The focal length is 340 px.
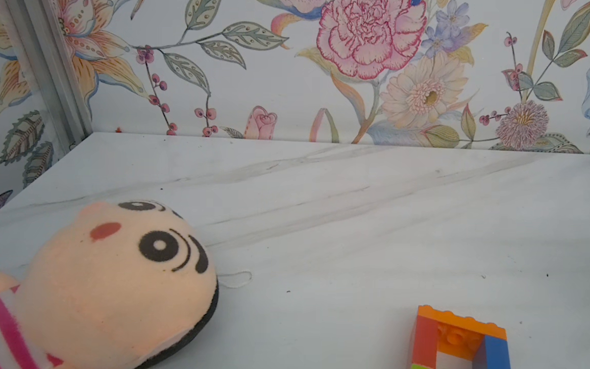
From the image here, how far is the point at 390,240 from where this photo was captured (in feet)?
1.147

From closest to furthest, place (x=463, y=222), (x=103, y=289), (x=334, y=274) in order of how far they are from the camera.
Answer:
(x=103, y=289), (x=334, y=274), (x=463, y=222)

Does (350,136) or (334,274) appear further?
(350,136)

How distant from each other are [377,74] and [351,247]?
0.299 m

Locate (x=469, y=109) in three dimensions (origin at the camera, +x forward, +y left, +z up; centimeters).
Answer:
(55.0, -29.5, 11.9)

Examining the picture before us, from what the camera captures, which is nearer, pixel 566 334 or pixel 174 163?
pixel 566 334

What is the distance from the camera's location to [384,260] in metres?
0.326

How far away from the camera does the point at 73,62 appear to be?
55.4 centimetres

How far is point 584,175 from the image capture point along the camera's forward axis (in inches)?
18.47

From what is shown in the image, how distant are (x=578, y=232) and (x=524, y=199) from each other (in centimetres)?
7.6

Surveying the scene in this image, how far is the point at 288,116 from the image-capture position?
0.570 m

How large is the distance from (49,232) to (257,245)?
197 mm

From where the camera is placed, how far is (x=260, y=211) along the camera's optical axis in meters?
0.396

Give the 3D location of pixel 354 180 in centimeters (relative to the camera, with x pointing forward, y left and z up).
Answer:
(45.5, -8.2, 0.5)

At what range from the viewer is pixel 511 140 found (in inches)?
22.42

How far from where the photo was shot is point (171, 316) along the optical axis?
20.2 cm

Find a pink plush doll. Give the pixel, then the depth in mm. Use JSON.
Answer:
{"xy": [74, 295], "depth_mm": 198}

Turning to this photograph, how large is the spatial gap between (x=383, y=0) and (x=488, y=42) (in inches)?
6.89
